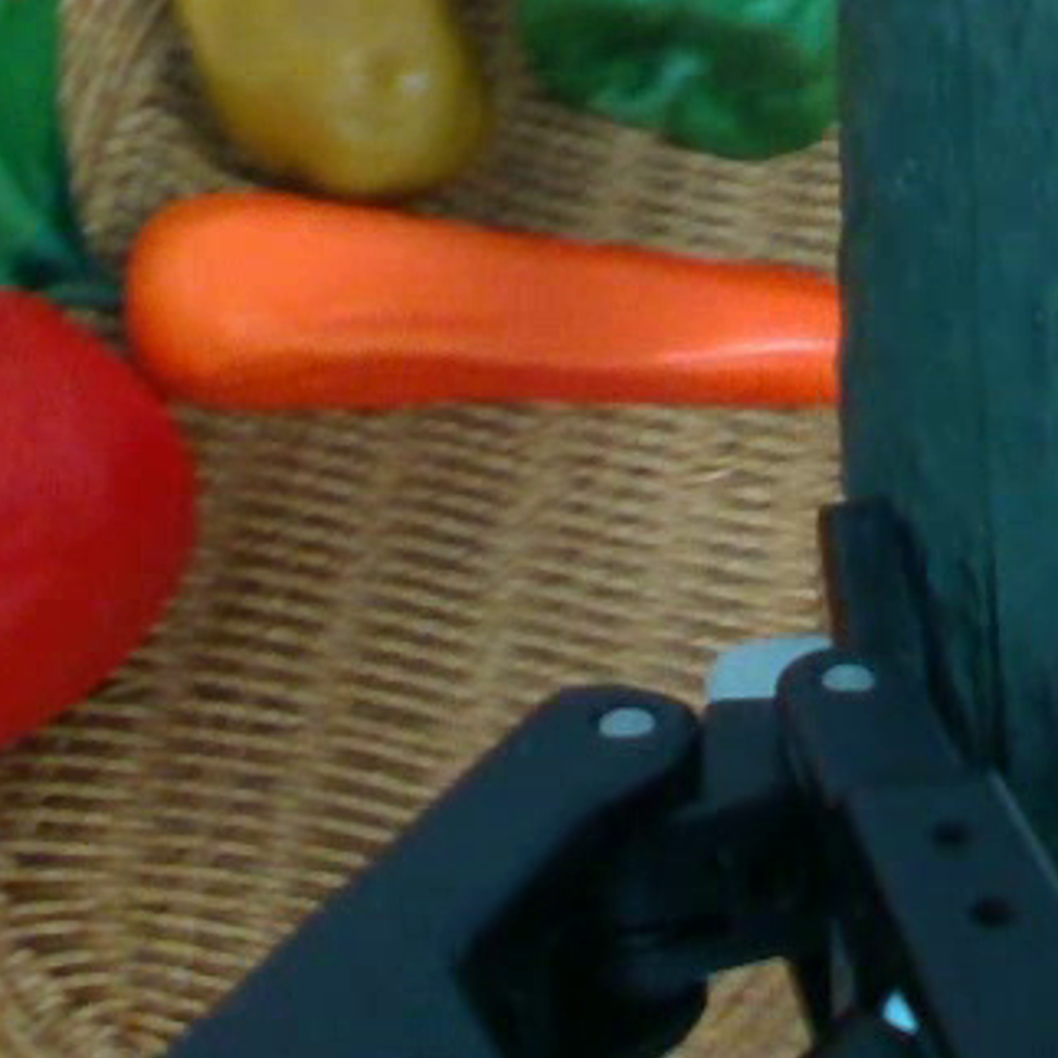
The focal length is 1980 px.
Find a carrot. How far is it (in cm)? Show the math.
Pixel: (453, 309)
Edge pixels: (483, 230), (483, 404)
Size in the image = 404 - 230 = 174 px
Real size ≈ 3.5 cm
Distance = focal length * real size / size in the image = 1980 * 3.5 / 174 = 39.8 cm
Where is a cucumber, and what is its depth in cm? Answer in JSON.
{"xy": [1020, 224], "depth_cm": 16.6}
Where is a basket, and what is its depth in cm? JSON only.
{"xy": [420, 653], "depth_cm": 39.4}
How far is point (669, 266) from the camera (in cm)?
39.2
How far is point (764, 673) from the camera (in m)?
0.15
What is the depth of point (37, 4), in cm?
40.7
